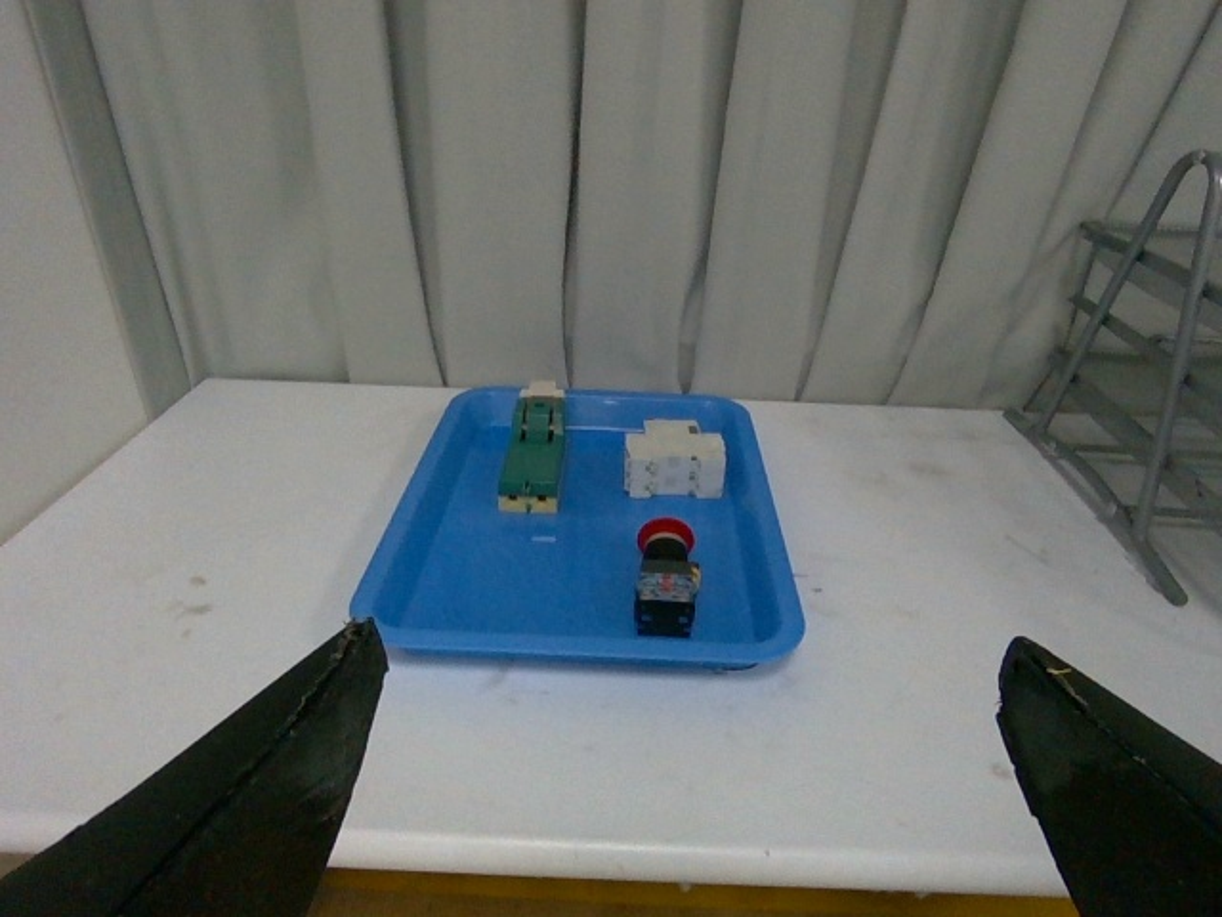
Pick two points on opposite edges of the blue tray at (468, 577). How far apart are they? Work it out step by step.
Physical size: about 26.1 cm
Edge pixels: (394, 516), (781, 535)
Size in the image = sqrt((781 - 394)^2 + (535 - 516)^2) = 387 px
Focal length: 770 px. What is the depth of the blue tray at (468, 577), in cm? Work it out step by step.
Depth = focal length * physical size / size in the image = 770 * 26.1 / 387 = 51.9 cm
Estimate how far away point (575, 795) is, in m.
0.372
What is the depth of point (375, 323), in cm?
70.0
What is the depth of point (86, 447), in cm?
61.3
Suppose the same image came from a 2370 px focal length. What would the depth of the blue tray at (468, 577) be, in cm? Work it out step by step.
Depth = focal length * physical size / size in the image = 2370 * 26.1 / 387 = 159.8 cm
